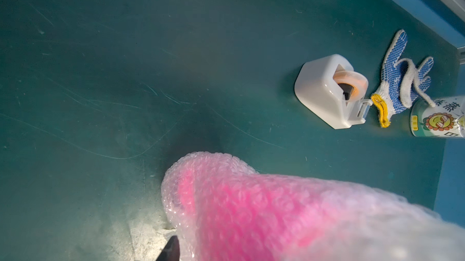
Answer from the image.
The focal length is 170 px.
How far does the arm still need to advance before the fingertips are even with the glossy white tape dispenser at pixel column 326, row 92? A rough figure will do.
about 6 inches

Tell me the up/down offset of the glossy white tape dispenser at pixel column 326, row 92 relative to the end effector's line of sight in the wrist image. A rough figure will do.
1 inch up

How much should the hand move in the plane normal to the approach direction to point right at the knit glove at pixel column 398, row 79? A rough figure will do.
14 inches to the right; 1 inch up

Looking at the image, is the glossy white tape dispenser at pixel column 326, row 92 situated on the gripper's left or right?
right

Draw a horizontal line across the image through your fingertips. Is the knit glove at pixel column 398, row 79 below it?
no

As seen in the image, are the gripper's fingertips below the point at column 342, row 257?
no

